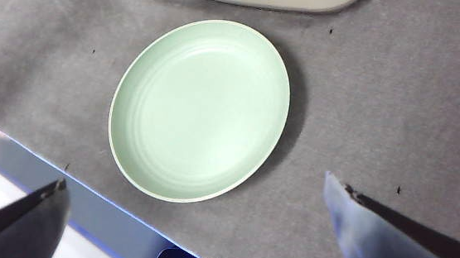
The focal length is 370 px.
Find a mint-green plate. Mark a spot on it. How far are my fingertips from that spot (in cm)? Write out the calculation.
Where the fingertips would meet: at (201, 188), depth ≈ 13.4 cm
Mint-green plate: at (201, 108), depth ≈ 39.2 cm
Ahead = object depth - fingertip depth = 39.2 - 13.4 = 25.8 cm
Right of the fingertips ≈ 0.1 cm
Down from the fingertips ≈ -3.5 cm
Distance = √(ahead² + right² + down²) = √(25.8² + 0.1² + (-3.5)²) = 26.0 cm
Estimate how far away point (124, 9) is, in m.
0.504
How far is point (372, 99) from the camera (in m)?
0.333
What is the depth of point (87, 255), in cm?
38.8
